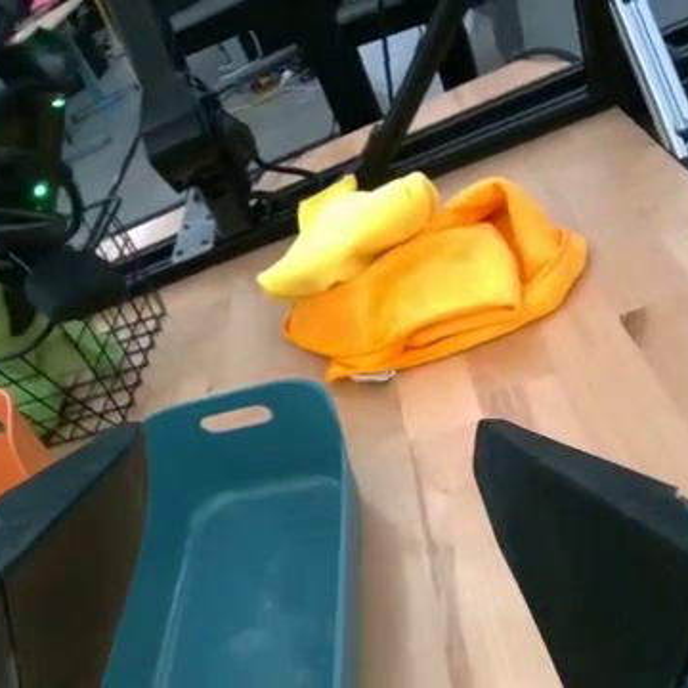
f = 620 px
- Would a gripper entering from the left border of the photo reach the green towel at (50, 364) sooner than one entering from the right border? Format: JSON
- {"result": "yes"}
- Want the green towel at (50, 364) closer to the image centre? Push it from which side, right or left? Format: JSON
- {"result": "left"}
